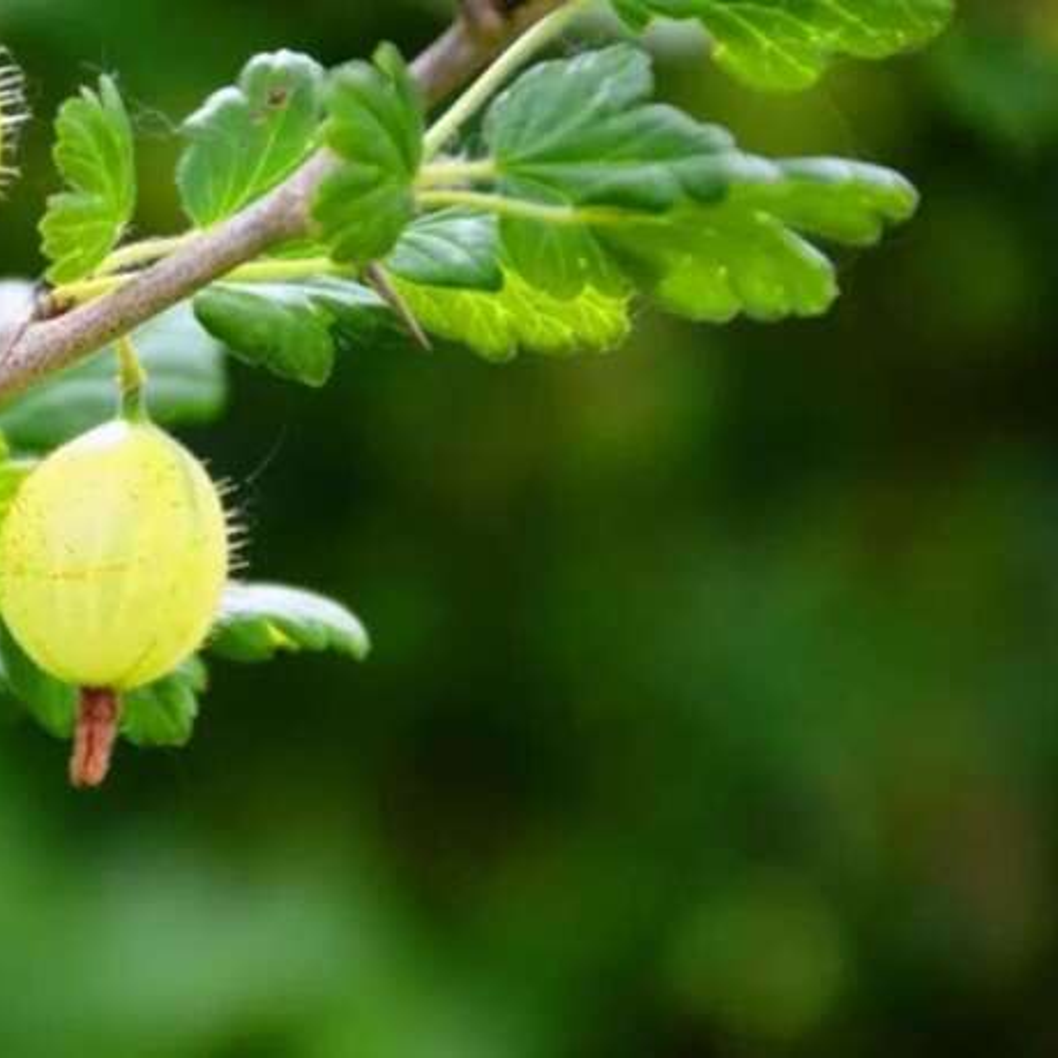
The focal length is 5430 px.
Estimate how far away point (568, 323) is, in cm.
35.7
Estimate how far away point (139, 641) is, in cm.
34.2
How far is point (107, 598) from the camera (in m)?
0.341
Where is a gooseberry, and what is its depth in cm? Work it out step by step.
Pixel: (111, 570)
Edge pixels: (79, 782), (134, 418)
Apparent span = √((134 − 79)² + (782 − 418)²) = 368 px
Actual span ≈ 2.3 cm
Depth = focal length × actual span / apparent span = 5430 × 2.3 / 368 = 33.9 cm
